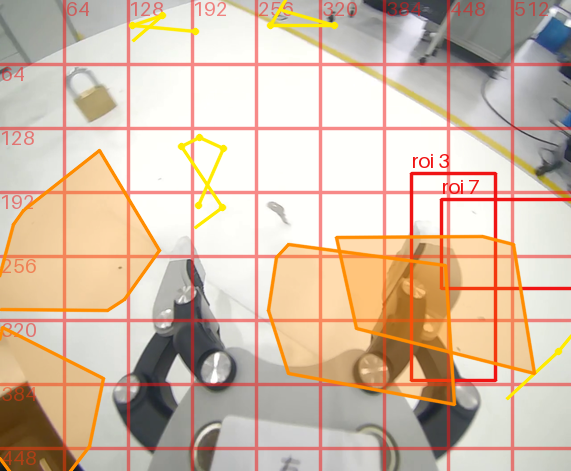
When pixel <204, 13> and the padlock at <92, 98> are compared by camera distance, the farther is pixel <204, 13>.
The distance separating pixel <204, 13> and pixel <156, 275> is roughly 56.7 centimeters.
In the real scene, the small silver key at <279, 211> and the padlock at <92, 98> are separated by 30.0 centimeters, point to point.
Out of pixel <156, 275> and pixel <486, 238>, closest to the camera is pixel <156, 275>.
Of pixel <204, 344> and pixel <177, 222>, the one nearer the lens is pixel <204, 344>.
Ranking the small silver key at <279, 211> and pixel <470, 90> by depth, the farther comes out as pixel <470, 90>.
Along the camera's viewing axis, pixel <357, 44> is 201.8 centimeters out.
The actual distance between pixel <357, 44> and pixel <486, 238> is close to 252.2 centimeters.
